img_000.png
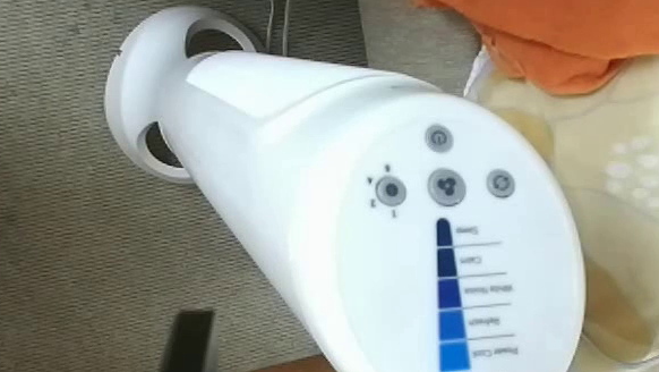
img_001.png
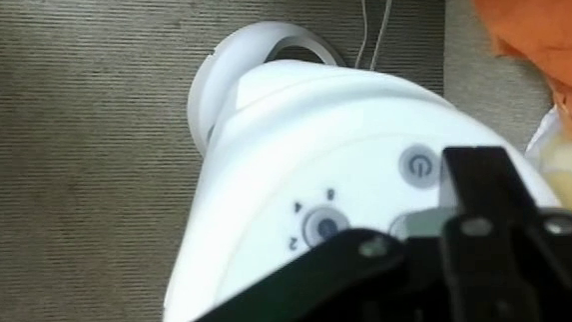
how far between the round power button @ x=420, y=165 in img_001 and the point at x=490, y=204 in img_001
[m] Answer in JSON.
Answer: {"estimate_m": 0.067}
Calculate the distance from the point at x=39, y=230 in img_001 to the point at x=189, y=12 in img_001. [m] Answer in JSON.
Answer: {"estimate_m": 0.406}
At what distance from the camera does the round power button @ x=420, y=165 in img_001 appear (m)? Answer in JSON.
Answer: {"estimate_m": 0.202}
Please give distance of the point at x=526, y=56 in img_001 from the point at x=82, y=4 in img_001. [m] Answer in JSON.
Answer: {"estimate_m": 0.740}
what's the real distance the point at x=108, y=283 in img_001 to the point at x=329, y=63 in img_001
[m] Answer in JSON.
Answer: {"estimate_m": 0.489}
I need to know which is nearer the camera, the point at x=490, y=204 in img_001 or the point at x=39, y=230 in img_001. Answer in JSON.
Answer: {"estimate": "point at x=490, y=204 in img_001"}
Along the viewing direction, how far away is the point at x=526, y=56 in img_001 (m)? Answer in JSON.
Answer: {"estimate_m": 0.607}
